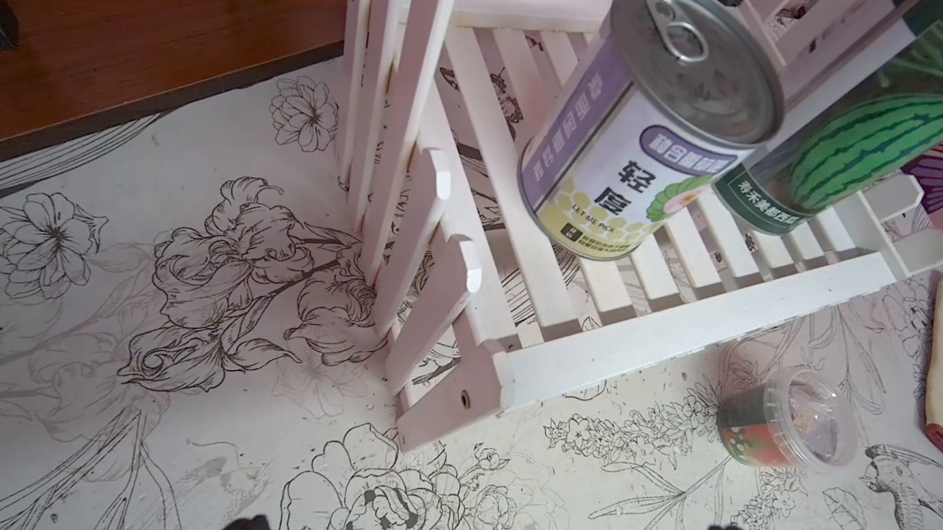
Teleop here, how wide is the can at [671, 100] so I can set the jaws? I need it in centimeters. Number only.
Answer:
6.5
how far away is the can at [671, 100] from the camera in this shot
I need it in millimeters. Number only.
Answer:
152
